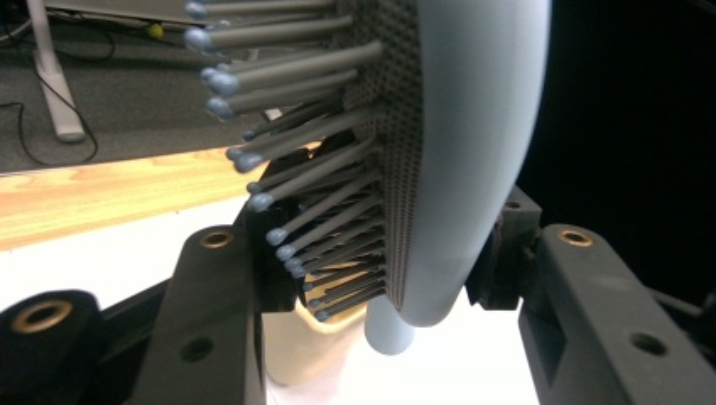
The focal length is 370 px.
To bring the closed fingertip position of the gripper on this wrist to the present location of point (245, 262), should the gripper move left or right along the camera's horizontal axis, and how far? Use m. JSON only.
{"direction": "left", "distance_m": 0.027}

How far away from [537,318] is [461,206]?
40mm

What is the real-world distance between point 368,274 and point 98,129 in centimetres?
148.6

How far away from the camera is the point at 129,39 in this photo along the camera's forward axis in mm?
1659

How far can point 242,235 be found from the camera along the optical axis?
0.082m

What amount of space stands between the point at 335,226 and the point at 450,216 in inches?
1.05

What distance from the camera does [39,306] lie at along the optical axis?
0.062 meters

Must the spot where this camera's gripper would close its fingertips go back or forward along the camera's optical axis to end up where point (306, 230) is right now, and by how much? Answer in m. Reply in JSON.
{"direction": "back", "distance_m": 0.024}

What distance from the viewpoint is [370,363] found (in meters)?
0.324

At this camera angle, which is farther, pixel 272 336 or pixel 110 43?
pixel 110 43

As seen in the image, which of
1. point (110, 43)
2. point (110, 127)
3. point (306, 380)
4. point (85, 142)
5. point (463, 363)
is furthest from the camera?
point (110, 43)

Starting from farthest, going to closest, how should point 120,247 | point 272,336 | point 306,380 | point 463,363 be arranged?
point 463,363
point 120,247
point 306,380
point 272,336

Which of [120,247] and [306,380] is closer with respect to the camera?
[306,380]

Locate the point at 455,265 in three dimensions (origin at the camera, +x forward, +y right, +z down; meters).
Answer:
(0.075, 0.020, 0.013)

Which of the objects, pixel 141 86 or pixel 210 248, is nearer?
pixel 210 248

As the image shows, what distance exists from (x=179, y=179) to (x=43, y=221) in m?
0.124

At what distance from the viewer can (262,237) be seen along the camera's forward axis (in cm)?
8.3

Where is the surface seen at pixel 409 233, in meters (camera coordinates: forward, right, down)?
(0.072, 0.010, 0.006)

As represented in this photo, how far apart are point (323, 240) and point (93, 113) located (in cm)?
154.7

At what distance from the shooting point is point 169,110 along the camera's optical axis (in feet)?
4.731

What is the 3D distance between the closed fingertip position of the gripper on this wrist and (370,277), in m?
0.028

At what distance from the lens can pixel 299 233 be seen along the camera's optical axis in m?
0.084

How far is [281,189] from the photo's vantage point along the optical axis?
0.237 ft

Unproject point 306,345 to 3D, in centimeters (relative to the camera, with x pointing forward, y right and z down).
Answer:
(22.7, -3.2, 8.8)

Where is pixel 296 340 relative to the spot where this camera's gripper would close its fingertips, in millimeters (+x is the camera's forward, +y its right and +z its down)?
(123, -44, 91)

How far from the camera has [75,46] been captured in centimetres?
148.8

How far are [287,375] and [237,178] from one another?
24.9cm
